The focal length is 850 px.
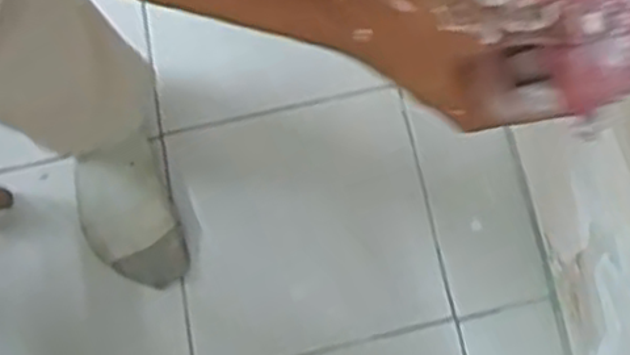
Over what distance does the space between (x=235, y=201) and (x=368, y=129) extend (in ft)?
0.592

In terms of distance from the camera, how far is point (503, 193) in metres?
1.020

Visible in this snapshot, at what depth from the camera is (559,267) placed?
909 mm

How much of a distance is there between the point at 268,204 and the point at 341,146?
0.366 ft

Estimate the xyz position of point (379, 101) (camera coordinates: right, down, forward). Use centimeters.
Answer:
(8.1, -9.4, 105.3)

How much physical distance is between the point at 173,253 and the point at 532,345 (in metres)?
0.429

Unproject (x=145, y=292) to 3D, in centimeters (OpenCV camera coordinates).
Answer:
(-19.2, 13.1, 104.8)

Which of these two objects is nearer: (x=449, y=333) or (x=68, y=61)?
(x=68, y=61)

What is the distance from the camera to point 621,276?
0.702 meters

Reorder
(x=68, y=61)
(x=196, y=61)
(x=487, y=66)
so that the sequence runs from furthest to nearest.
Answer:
(x=196, y=61)
(x=68, y=61)
(x=487, y=66)

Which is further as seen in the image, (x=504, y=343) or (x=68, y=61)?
(x=504, y=343)

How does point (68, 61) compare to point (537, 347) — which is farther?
point (537, 347)

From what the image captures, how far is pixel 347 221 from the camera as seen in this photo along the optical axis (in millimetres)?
1039

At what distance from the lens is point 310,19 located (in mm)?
389

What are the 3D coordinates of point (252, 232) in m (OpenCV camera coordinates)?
(-0.071, 0.064, 1.047)

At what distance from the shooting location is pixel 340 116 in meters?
1.057

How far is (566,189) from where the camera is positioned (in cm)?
82.5

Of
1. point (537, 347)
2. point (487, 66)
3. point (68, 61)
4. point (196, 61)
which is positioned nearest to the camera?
point (487, 66)

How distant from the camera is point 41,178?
109.8 cm

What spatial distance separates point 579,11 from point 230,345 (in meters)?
0.725

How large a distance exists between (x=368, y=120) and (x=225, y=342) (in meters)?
0.307

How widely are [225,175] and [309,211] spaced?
0.110 m

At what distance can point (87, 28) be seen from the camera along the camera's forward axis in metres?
0.879
